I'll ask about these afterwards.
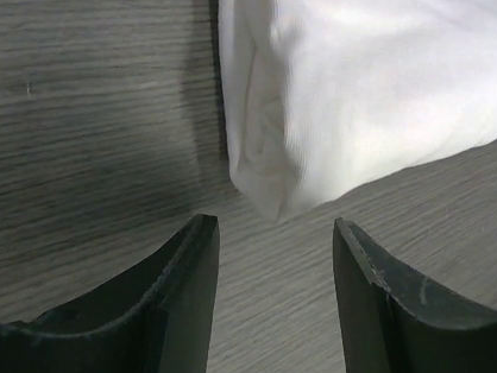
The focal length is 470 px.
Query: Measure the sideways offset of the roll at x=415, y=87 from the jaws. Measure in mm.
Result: right 46
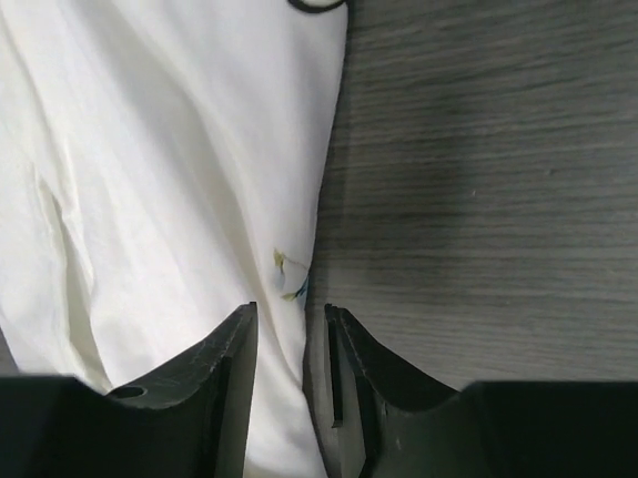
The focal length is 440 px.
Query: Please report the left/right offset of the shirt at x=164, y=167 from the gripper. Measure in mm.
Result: left 43
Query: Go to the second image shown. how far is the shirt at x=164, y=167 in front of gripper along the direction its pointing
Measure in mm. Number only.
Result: 37
